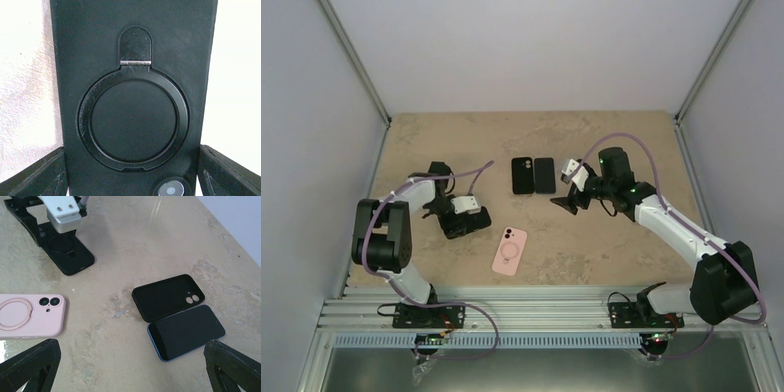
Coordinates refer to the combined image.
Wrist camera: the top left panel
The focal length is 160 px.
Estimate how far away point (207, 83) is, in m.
0.081
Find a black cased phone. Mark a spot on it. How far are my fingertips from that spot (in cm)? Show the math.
Where the fingertips would meet: pixel (133, 154), depth ~ 9.5 cm
Black cased phone: pixel (134, 49), depth ~ 7.4 cm
Ahead = object depth - fingertip depth = 7.4 - 9.5 = -2.1 cm
Right of the fingertips ~ 0.0 cm
Down from the fingertips ~ -5.6 cm
Distance = sqrt(ahead**2 + right**2 + down**2) = sqrt((-2.1)**2 + 0.0**2 + (-5.6)**2) = 6.0 cm
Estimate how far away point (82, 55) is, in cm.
7.4
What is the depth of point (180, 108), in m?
0.080
